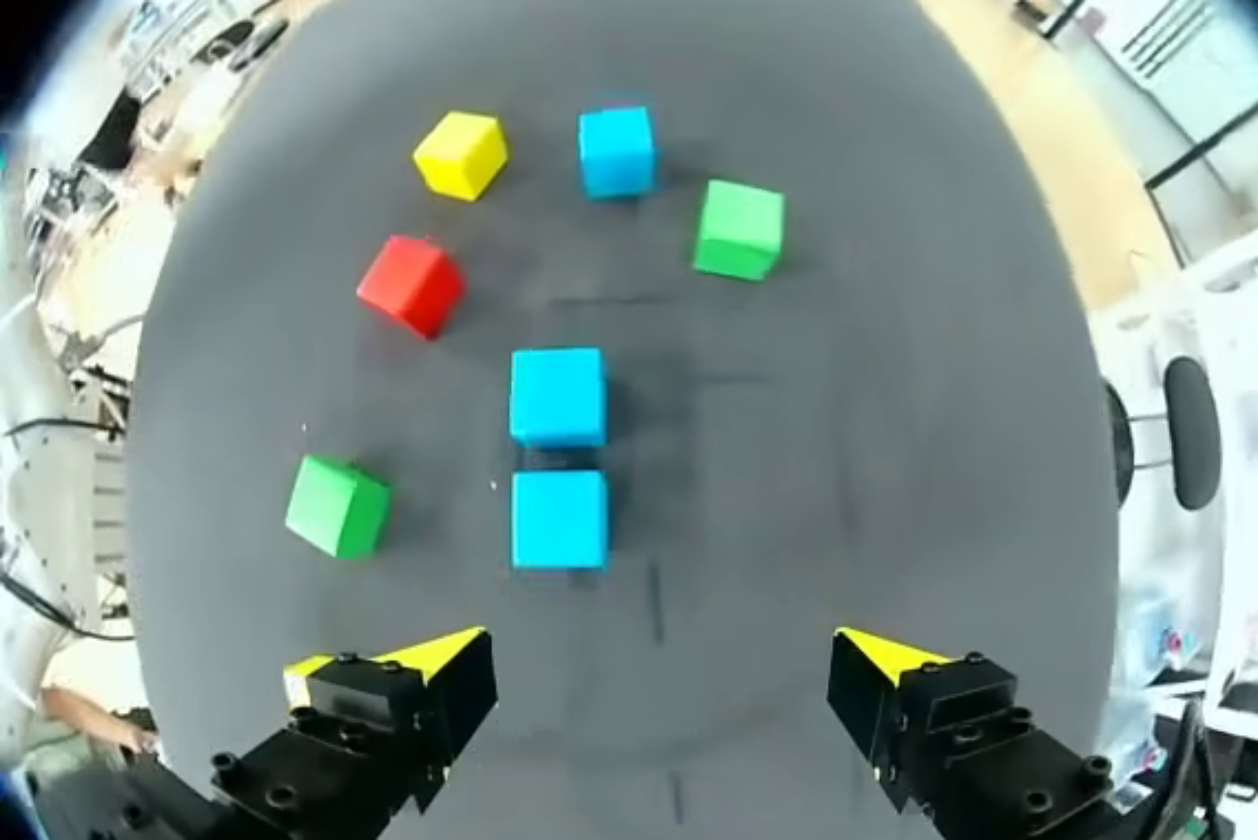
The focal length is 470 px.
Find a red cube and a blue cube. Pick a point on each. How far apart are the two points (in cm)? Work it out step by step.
Red cube: pixel (410, 282), depth ≈ 14.8 cm
Blue cube: pixel (559, 508), depth ≈ 14.5 cm
Gap in the image plane ≈ 10.6 cm
Depth gap = 14.8 - 14.5 = 0.3 cm
Distance = sqrt(gap in the image plane^2 + depth gap^2) = sqrt(10.6^2 + 0.3^2) = 10.6 cm
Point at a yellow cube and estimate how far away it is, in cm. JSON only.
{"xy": [459, 156], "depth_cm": 15.3}
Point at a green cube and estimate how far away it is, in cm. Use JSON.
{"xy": [740, 220], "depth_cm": 16.1}
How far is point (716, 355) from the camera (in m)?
0.185
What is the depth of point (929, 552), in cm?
18.5
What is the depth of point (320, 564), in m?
0.162
